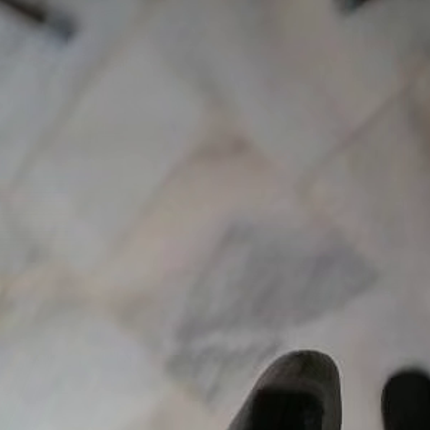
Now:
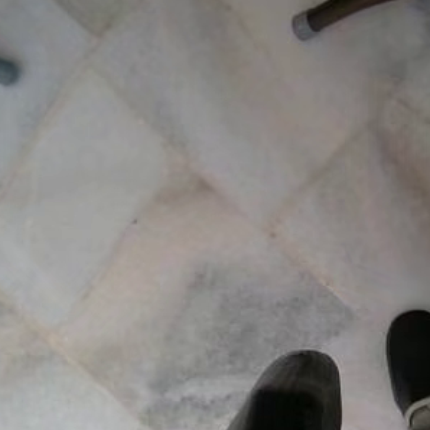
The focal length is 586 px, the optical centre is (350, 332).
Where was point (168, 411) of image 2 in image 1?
[190, 361]
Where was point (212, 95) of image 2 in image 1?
[255, 61]
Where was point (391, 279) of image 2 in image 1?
[416, 241]
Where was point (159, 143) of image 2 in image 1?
[202, 102]
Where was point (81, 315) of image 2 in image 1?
[114, 261]
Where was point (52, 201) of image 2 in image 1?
[95, 152]
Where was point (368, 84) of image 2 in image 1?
[404, 57]
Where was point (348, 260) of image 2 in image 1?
[375, 221]
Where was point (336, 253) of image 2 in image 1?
[365, 214]
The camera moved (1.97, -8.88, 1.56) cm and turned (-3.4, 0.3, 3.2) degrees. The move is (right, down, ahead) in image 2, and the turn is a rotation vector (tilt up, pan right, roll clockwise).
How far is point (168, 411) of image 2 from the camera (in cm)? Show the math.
Same point in image 1: (190, 361)
Lens distortion: small
Without the rotation = (190, 361) rotated by (3.4, -0.3, -3.2) degrees = (188, 335)
Shift in y = 335 − 411 = -76 px
Pixels from centre = 335 − 332 = 3 px
Depth = (focal length × move down − pixels from centre × move ahead) ÷ shift = (586 × (-8.88) − 3 × 1.56) ÷ (-76) = (-5203.68 − 4.68) ÷ (-76) = -5208.36 ÷ (-76) = 68.5 cm
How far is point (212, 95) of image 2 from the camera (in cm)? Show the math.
Same point in image 1: (255, 61)
Lens distortion: small
Without the rotation = (255, 61) rotated by (3.4, -0.3, -3.2) degrees = (233, 23)
Shift in y = 23 − 95 = -72 px
Pixels from centre = 23 − 332 = -309 px
Depth = (focal length × move down − pixels from centre × move ahead) ÷ shift = (586 × (-8.88) − (-309) × 1.56) ÷ (-72) = (-5203.68 − (-482.04)) ÷ (-72) = -4721.64 ÷ (-72) = 65.6 cm
